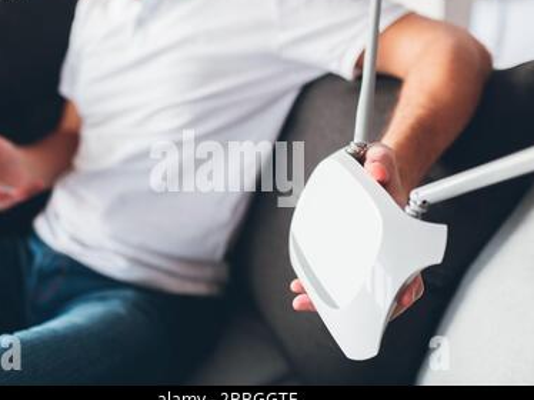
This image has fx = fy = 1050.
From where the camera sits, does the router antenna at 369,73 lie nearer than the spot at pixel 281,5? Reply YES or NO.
YES
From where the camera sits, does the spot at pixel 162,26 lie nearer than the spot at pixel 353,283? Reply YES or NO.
NO
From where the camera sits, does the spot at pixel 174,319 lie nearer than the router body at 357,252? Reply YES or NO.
NO
